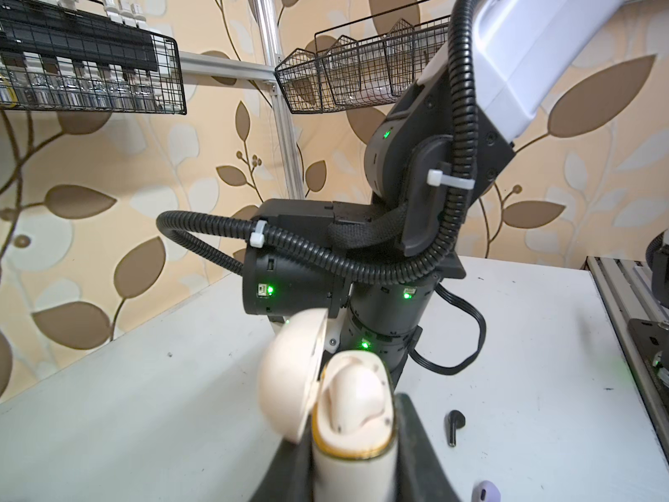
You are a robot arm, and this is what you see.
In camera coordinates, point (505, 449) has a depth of 24.6 centimetres.
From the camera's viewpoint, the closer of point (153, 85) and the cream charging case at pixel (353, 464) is the cream charging case at pixel (353, 464).
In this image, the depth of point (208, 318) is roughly 52.0 centimetres.
